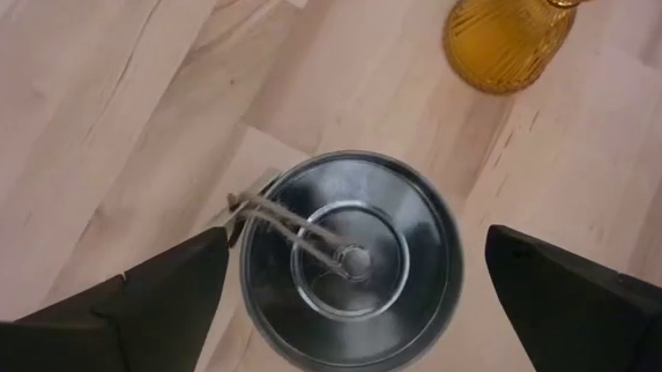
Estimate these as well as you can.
Question: How much should the hand move in the plane perpendicular to the gripper's axis to point right at the silvery cylinder holder seen at [350, 261]?
Answer: Left: 0.2 cm; down: 1.5 cm.

Question: If the hand keeps moving straight where it points, how far until the fingertips are level with the silvery cylinder holder seen at [350, 261]?
Answer: 1.2 cm.

